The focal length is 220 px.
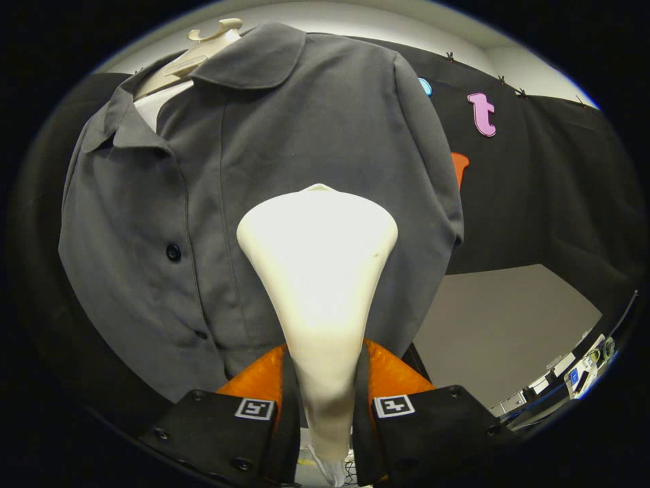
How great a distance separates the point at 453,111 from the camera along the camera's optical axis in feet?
2.292

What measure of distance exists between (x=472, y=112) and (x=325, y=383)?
50.20 inches

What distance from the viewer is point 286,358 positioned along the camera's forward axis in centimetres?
11.4

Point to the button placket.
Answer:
(185, 223)

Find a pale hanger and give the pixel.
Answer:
(206, 47)

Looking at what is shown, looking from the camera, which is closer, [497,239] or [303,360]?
[303,360]

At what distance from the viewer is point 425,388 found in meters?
0.073

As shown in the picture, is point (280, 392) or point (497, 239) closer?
point (280, 392)

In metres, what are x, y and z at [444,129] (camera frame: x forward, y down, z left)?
(0.747, -0.601, -0.542)

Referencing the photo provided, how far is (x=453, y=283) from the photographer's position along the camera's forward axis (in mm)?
416

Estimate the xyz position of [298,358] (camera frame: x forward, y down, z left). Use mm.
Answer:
(110, 77, 15)

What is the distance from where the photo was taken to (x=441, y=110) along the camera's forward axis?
70.3 centimetres

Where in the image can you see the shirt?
[267, 183]

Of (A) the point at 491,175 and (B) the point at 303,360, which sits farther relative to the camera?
(A) the point at 491,175

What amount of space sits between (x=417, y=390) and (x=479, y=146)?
119.9 centimetres

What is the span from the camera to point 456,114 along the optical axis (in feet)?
2.310

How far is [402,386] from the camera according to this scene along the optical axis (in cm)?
7.8

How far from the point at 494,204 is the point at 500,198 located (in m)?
0.067

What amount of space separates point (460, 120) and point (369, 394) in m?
1.176

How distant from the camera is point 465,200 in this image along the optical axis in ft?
2.966

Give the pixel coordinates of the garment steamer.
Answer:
(320,271)
